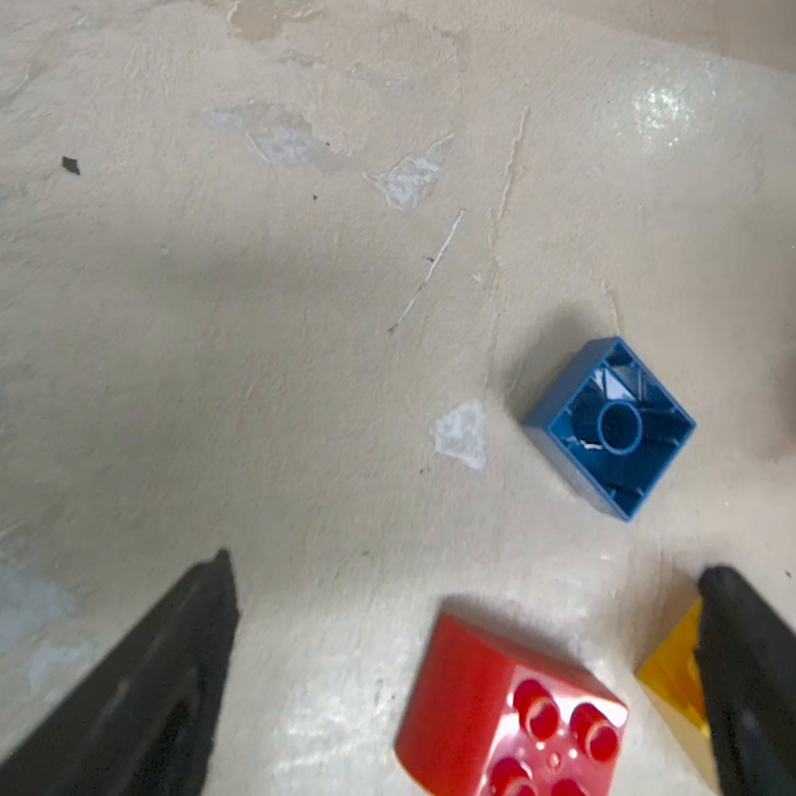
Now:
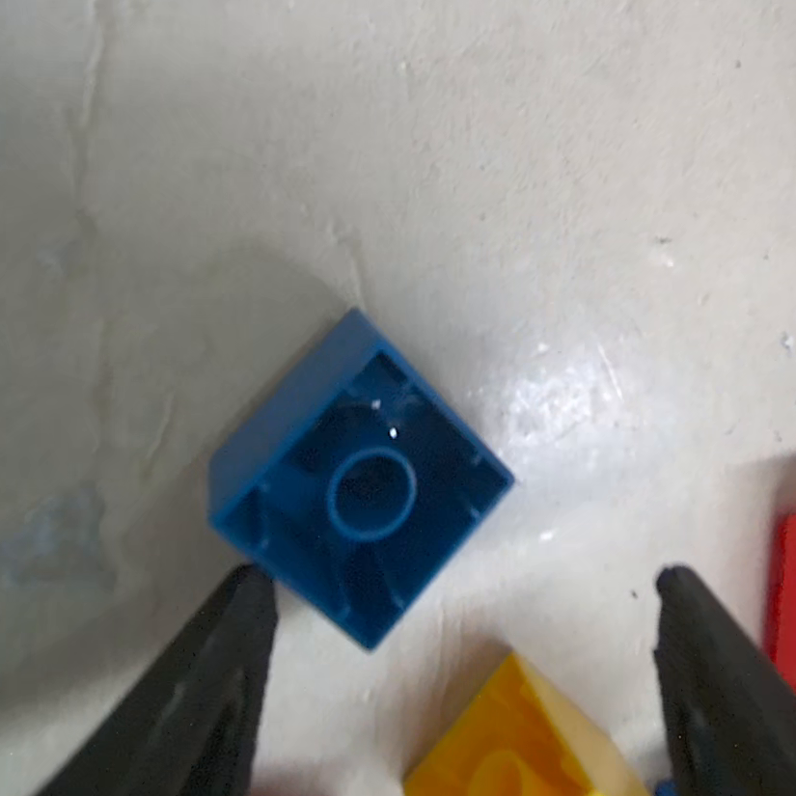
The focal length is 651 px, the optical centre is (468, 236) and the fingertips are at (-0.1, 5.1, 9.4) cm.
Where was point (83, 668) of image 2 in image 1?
[464, 513]
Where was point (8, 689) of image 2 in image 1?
[428, 515]
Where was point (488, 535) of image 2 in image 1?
[685, 480]
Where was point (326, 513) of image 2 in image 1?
[597, 434]
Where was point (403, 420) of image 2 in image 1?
[636, 388]
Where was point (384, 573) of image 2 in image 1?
[626, 478]
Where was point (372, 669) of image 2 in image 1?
[618, 569]
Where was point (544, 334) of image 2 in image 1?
[716, 369]
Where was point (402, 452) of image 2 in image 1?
[634, 406]
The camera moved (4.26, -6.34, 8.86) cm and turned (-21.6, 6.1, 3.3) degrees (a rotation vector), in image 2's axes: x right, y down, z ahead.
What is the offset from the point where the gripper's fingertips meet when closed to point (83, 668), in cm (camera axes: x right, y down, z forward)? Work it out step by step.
In image 1: (464, 513)
Lens distortion: small
With the camera's turn undone = (464, 513) rotated by (21.6, -6.1, -3.3) degrees = (405, 255)
Shift in y = 255 - 668 = -413 px
Pixels from centre = 255 - 236 = 19 px
Depth = (focal length × move down - pixels from centre × move ahead) / shift = (651 × (-6.34) - 19 × 8.86) / (-413) = (-4127.34 - 168.34) / (-413) = -4295.68 / (-413) = 10.4 cm
Right of the camera ≈ -6.1 cm
Down from the camera ≈ 6.5 cm
Offset = (right, down, depth) - fingertips = (-6.1, 6.5, 10.4) - (-0.1, 5.1, 9.4) = (-6.0, 1.4, 1.0) cm
Between the fingers? no
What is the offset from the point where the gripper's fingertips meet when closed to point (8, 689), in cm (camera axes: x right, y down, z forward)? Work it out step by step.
In image 1: (428, 515)
Lens distortion: small
With the camera's turn undone = (428, 515) rotated by (21.6, -6.1, -3.3) degrees = (371, 259)
Shift in y = 259 - 689 = -430 px
Pixels from centre = 259 - 236 = 23 px
Depth = (focal length × move down - pixels from centre × move ahead) / shift = (651 × (-6.34) - 23 × 8.86) / (-430) = (-4127.34 - 203.78) / (-430) = -4331.12 / (-430) = 10.1 cm
Right of the camera ≈ -7.1 cm
Down from the camera ≈ 6.6 cm
Offset = (right, down, depth) - fingertips = (-7.1, 6.6, 10.1) - (-0.1, 5.1, 9.4) = (-7.0, 1.5, 0.7) cm
Between the fingers? no
